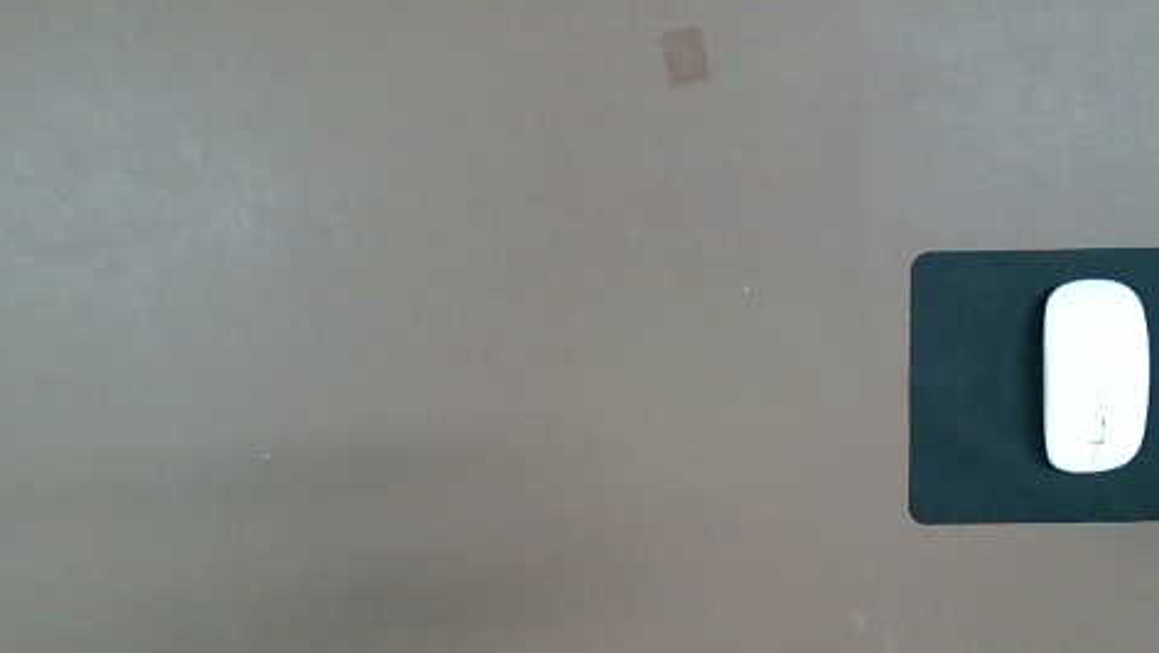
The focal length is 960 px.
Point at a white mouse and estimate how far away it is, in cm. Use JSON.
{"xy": [1096, 327], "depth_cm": 53.6}
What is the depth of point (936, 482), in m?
0.568
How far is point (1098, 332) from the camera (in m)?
0.536
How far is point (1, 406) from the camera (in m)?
0.580
